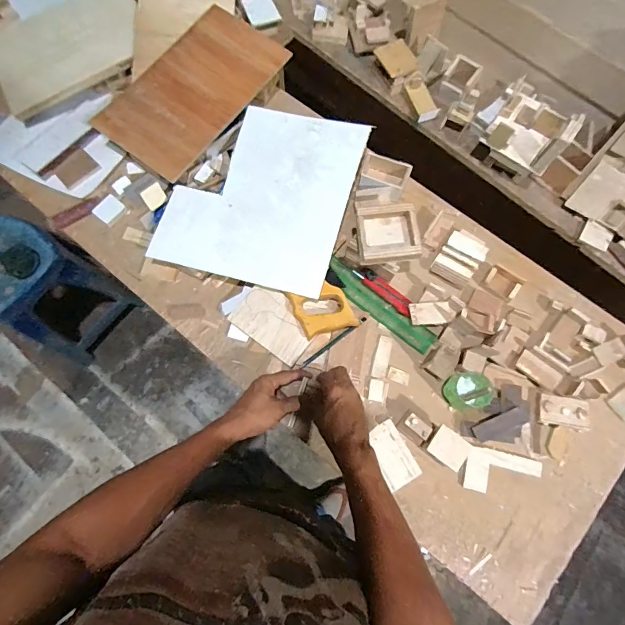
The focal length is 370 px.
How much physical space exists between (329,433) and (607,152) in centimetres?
67.9

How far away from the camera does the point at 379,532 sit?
0.41 metres

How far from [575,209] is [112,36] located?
949 millimetres

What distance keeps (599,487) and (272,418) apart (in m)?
0.55

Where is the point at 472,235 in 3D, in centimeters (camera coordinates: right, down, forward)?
(29.9, -14.4, 70.0)

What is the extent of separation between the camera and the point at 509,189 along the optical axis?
0.75 m

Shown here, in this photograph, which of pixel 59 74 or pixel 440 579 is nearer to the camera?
pixel 59 74

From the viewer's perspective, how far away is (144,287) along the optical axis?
691 mm

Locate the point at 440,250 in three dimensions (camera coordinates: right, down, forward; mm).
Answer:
(241, -116, 704)

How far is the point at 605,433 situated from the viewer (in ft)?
2.10

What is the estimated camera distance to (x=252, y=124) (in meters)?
0.70

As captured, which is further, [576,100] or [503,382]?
[576,100]

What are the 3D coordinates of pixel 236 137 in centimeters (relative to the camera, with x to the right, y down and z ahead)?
(-14.5, -33.5, 71.8)

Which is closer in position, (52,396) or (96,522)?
(96,522)

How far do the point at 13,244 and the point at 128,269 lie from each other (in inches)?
22.19

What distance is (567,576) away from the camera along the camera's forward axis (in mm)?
1294

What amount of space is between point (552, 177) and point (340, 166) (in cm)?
41.6

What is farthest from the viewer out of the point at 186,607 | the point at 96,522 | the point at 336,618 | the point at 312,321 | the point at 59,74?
the point at 59,74

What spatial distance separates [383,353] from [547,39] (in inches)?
26.49

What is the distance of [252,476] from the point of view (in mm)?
1252

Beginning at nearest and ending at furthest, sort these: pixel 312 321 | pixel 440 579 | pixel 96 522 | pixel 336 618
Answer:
pixel 336 618 → pixel 96 522 → pixel 312 321 → pixel 440 579

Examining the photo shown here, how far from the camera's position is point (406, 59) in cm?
77.8

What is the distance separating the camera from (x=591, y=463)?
2.053ft
